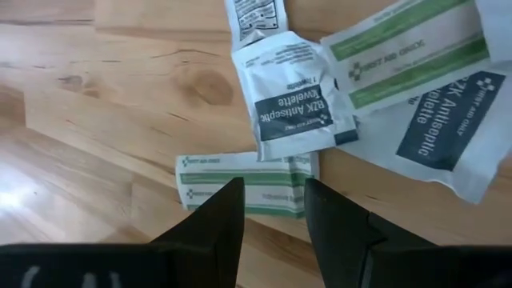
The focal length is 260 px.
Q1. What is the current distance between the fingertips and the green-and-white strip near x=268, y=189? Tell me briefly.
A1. It measures 2.6 centimeters.

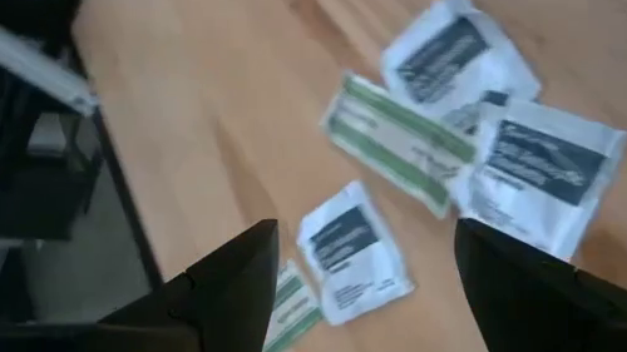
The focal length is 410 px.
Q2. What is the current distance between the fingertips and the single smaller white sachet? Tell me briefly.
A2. It measures 8.9 centimeters.

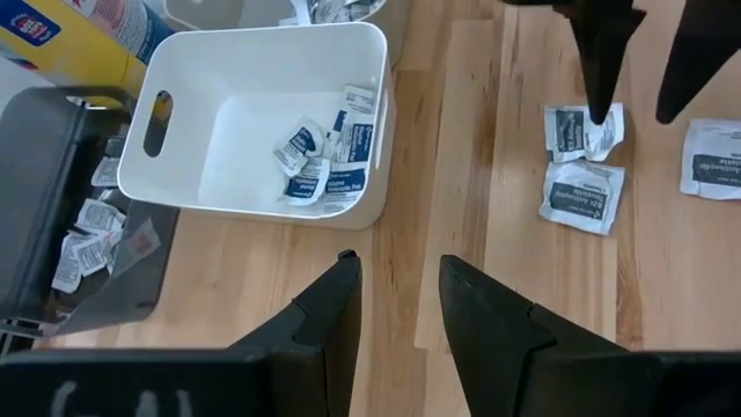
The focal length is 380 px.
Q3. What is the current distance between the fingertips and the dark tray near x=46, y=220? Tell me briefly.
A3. It measures 41.2 centimeters.

